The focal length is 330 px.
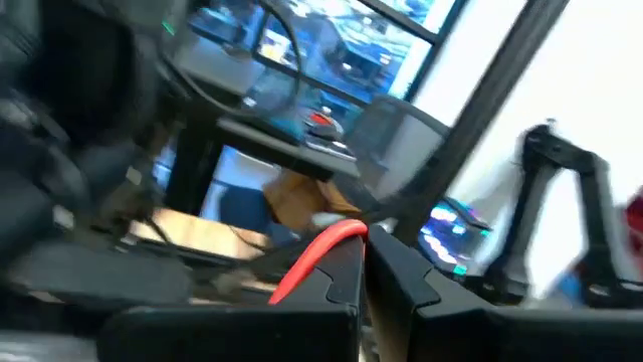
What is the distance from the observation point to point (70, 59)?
13.2 centimetres

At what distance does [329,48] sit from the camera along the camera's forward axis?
126.93 inches

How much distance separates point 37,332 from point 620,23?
3430 millimetres

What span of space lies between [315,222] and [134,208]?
1.592 feet

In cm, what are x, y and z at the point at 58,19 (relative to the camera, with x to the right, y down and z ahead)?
(-10.3, -6.4, 12.5)

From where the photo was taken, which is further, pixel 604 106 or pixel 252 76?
pixel 604 106

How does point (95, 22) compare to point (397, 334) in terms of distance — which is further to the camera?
point (95, 22)

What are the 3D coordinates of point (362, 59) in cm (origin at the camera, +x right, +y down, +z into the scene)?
(38.0, -125.7, 328.3)

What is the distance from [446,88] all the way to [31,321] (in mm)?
3368

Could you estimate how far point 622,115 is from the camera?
258.8 centimetres

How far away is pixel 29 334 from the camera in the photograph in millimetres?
80

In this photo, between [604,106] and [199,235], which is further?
[604,106]

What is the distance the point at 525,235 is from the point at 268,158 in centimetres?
54.3

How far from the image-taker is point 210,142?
0.751 metres

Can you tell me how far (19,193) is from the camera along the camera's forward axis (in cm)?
11.0

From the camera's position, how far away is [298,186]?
1.256m

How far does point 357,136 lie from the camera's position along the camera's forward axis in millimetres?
1329

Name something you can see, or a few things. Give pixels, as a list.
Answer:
- thin red bendy cord (316,255)
